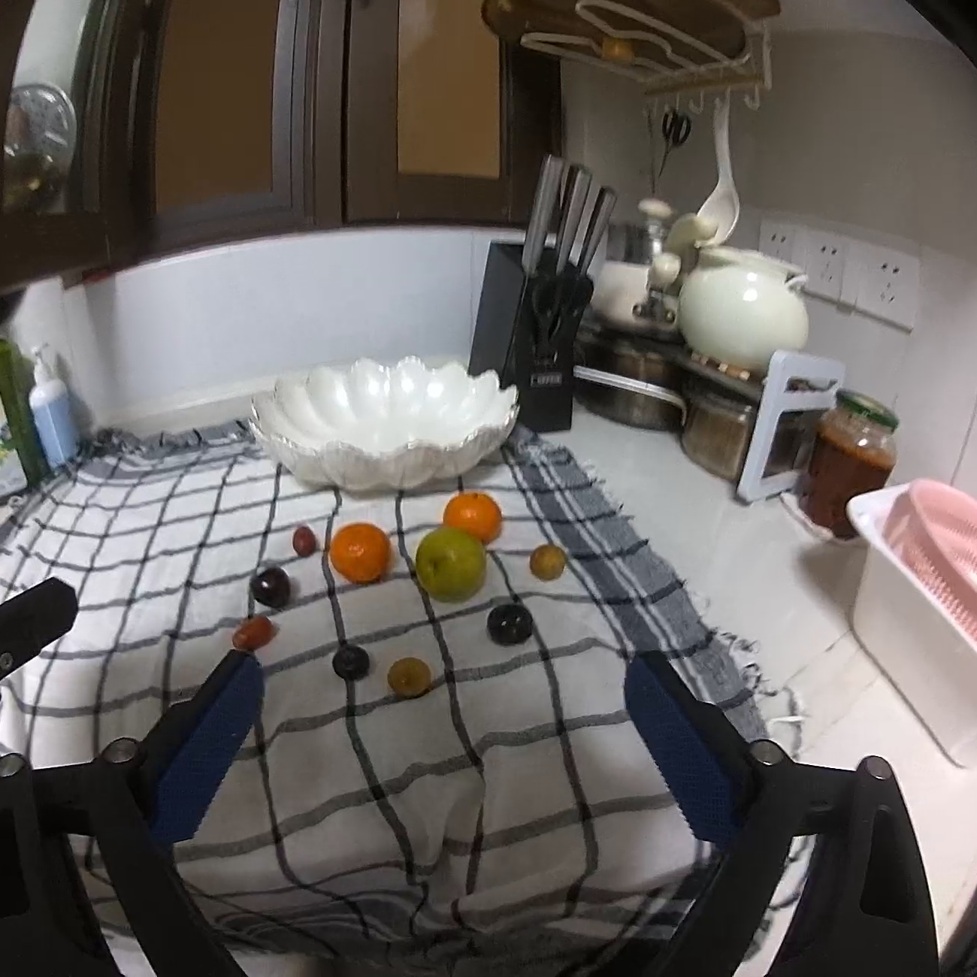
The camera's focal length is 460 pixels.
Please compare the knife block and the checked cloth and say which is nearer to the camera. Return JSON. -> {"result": "checked cloth"}
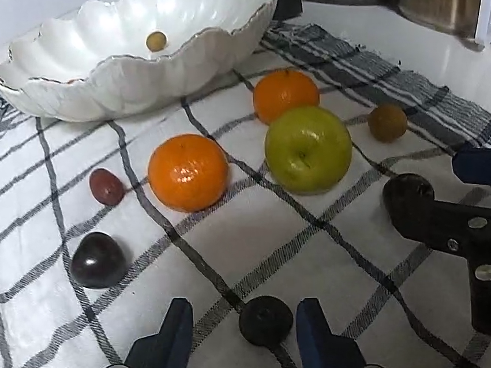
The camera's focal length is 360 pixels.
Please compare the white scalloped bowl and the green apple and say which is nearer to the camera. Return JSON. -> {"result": "green apple"}
